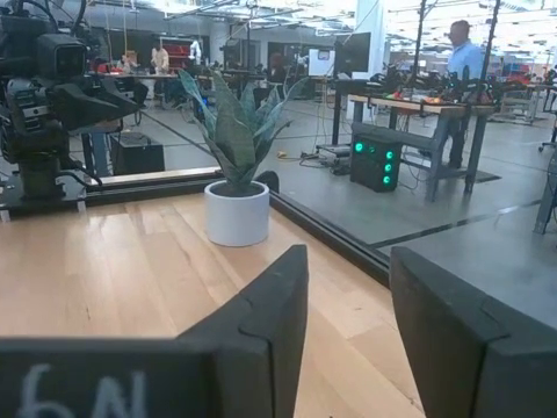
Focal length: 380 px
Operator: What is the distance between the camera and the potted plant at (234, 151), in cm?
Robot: Roughly 50.6 centimetres from the viewpoint.
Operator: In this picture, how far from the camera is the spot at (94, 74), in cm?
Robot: Roughly 58.2 centimetres.
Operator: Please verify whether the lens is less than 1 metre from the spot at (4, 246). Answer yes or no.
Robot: Yes
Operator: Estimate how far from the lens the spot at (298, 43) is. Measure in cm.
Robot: Close to 425.7 centimetres.
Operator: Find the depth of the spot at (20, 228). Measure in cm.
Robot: Depth: 60.6 centimetres.
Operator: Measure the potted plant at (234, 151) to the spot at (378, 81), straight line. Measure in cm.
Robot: Estimated: 304.0 centimetres.
